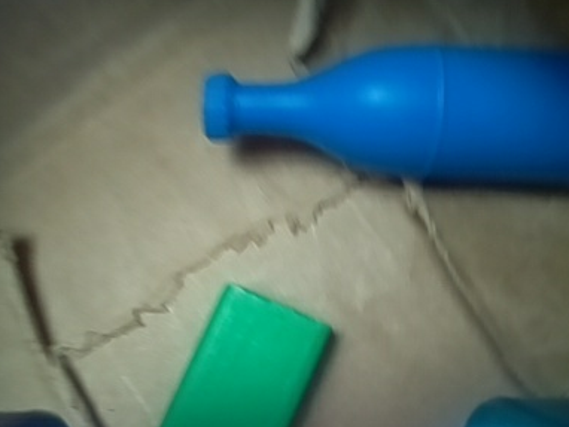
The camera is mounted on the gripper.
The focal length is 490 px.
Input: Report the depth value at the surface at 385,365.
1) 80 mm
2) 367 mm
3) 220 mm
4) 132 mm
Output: 4
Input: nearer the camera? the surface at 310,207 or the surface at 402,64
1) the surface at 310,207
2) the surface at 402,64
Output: 2
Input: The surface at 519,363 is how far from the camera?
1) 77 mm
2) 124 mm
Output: 2
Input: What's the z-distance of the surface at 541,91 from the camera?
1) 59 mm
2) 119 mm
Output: 2
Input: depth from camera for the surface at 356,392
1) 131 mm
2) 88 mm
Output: 1
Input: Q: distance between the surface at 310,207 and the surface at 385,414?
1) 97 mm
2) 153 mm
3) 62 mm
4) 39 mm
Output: 3
